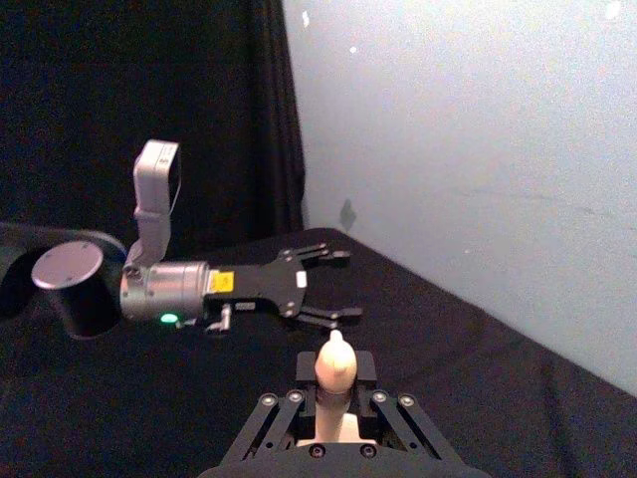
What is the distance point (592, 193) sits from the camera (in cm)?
39.1

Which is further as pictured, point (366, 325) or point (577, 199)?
point (366, 325)

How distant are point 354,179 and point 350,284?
9.40 inches

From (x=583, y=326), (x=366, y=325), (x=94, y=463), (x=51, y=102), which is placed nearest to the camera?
(x=94, y=463)

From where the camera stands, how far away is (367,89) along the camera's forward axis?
0.687 meters

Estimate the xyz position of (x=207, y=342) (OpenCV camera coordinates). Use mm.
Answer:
(-144, 136, 518)

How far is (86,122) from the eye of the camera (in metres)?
0.817

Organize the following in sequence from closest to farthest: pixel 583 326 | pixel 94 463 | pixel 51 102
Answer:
1. pixel 94 463
2. pixel 583 326
3. pixel 51 102

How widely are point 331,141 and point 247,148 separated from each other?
254 millimetres

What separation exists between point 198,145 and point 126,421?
681 millimetres

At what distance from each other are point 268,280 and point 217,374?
0.511 ft

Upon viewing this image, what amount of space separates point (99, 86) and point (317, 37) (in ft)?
1.522

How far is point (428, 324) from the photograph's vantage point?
529 millimetres

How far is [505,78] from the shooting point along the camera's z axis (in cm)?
44.9

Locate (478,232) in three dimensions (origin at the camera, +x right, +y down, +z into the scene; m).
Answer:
(0.222, -0.009, 0.536)

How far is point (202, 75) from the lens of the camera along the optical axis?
0.890m

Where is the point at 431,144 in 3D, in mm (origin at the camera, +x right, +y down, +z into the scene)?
(170, -140, 579)

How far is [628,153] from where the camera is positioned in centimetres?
35.6

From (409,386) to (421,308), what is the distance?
165mm

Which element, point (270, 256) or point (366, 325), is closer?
point (366, 325)

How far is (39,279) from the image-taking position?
33.2 centimetres

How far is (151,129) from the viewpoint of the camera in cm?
87.6
